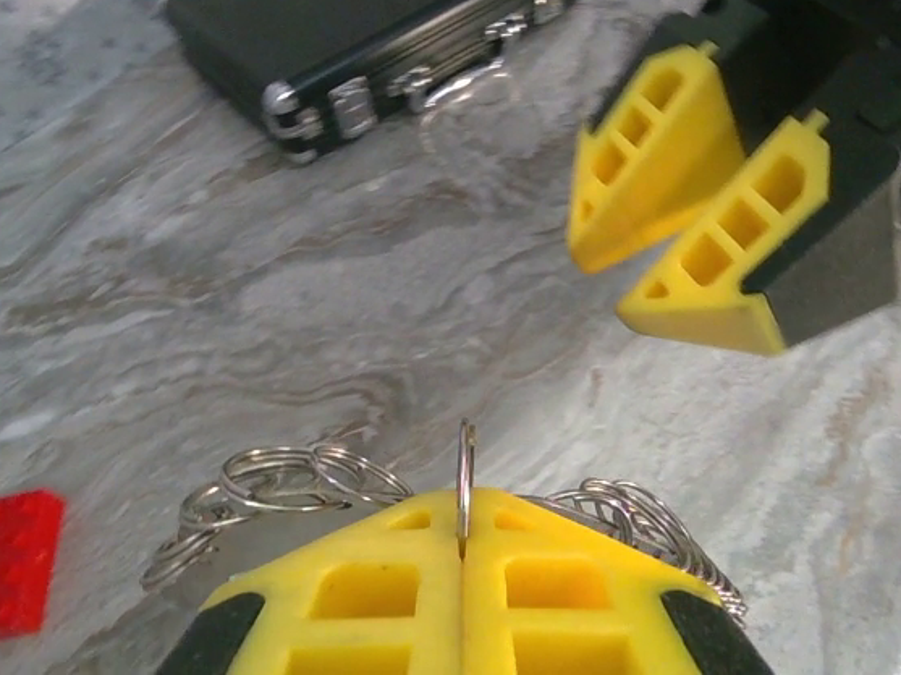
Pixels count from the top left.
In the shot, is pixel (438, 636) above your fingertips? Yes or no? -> No
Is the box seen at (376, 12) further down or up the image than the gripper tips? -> Up
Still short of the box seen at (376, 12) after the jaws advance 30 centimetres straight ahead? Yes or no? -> Yes
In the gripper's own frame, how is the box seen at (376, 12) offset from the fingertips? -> 2.4 inches to the left; 2.1 inches up; 17.0 inches forward
